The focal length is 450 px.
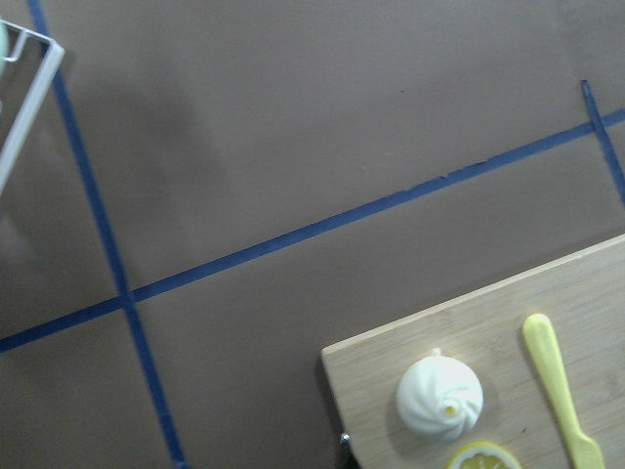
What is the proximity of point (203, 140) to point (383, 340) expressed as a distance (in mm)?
211

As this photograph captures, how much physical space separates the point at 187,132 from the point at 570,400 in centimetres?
35.8

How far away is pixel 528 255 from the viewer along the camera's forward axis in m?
0.365

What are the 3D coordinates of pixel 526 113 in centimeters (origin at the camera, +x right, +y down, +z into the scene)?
(17.6, -10.1, 37.2)

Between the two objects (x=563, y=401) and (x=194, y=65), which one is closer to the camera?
(x=563, y=401)

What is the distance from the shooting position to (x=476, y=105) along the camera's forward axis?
0.372 meters

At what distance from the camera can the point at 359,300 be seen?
359 millimetres

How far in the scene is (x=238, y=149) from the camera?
365 mm

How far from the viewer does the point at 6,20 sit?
1.201 ft

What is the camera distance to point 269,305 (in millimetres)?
358

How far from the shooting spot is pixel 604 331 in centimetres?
34.6

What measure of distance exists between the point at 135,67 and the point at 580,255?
382 millimetres

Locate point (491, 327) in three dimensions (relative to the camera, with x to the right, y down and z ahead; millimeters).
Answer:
(135, 69, 344)

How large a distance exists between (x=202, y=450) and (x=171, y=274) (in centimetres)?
13.8

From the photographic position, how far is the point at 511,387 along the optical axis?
1.119 ft

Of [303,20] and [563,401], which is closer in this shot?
[563,401]

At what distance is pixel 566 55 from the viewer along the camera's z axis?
1.235 ft

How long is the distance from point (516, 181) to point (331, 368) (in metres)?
0.211

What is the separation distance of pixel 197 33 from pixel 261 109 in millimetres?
82

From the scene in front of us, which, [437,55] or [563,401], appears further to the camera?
[437,55]

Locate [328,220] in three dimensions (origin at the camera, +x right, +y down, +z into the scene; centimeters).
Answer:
(1.3, -1.3, 36.3)
